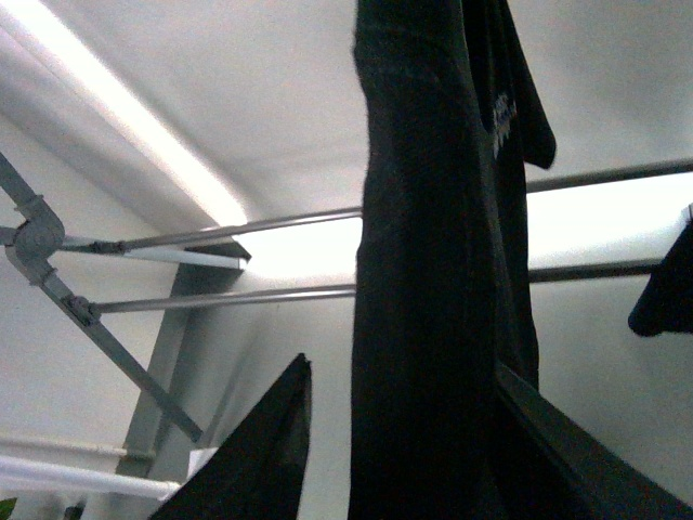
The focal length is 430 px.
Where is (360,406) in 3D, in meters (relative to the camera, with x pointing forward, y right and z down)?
(0.081, 0.002, 0.026)

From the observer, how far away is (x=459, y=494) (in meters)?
0.08

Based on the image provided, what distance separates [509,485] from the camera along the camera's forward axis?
0.08 m

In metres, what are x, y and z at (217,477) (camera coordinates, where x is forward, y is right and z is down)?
(0.063, -0.019, 0.031)

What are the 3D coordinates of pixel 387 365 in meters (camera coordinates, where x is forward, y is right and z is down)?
(0.079, 0.007, 0.018)

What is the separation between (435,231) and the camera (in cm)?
7.9

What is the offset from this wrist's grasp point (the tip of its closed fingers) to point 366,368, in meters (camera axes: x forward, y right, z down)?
(-0.020, -0.004, -0.003)

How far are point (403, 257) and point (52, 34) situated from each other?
3.890ft

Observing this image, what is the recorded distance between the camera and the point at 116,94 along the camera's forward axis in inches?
41.78

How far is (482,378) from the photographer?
0.260 ft

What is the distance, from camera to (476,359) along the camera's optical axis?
0.259ft

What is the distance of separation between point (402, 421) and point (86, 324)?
3.767 feet

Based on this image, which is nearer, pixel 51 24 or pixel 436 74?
pixel 436 74

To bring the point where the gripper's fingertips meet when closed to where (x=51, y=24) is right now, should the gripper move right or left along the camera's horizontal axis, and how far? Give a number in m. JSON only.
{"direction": "left", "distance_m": 0.639}

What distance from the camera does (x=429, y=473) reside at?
0.08m

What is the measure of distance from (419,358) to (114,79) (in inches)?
46.98

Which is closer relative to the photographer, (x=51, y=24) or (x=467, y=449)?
(x=467, y=449)

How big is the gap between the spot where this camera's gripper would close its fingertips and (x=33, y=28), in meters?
1.18

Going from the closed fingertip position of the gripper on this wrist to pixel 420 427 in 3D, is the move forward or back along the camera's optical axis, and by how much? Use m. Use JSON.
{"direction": "back", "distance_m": 0.023}

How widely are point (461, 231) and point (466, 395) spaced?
1.18 inches

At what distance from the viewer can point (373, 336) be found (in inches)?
3.16

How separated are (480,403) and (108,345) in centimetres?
121.0

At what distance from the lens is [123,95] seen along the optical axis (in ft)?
3.49

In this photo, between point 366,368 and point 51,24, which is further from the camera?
point 51,24
